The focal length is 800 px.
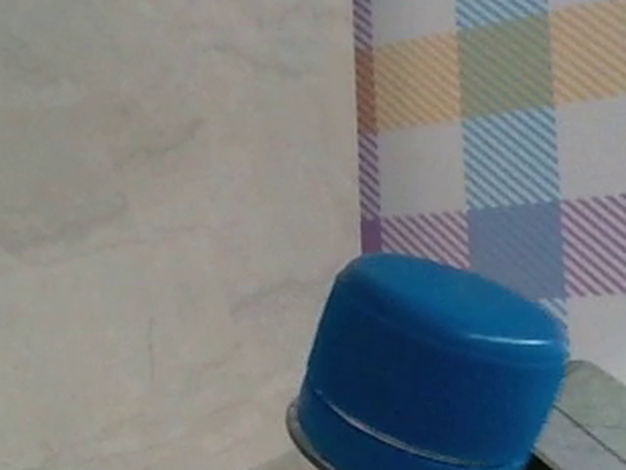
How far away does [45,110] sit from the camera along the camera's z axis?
1.312 ft

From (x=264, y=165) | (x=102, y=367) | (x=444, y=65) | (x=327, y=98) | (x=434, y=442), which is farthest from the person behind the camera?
(x=444, y=65)

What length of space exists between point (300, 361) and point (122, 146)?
0.775 feet

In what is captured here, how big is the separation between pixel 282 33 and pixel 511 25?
0.254 meters

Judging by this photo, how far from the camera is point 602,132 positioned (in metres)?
0.712

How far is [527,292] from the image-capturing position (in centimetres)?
73.1

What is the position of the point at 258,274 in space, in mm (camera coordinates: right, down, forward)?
(-38, 28, 563)

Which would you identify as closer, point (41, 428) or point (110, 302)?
point (41, 428)

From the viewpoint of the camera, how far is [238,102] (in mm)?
558

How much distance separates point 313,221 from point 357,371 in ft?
1.814

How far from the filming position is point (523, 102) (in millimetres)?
748

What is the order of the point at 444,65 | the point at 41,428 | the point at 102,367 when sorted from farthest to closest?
1. the point at 444,65
2. the point at 102,367
3. the point at 41,428

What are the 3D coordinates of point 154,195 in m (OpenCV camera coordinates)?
(-0.093, -0.023, 0.471)

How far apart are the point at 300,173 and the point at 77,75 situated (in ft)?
0.791

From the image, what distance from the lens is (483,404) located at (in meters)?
0.087

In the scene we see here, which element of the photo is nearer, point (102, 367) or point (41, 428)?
point (41, 428)

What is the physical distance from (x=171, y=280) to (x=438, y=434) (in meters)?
0.399

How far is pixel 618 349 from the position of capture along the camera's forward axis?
2.264 feet

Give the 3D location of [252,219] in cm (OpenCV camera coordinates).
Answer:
(-4.2, -1.0, 56.1)

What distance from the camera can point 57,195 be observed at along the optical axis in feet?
1.322

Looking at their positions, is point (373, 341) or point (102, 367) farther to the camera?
point (102, 367)

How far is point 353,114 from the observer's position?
731 millimetres

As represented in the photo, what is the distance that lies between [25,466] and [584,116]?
56.1cm
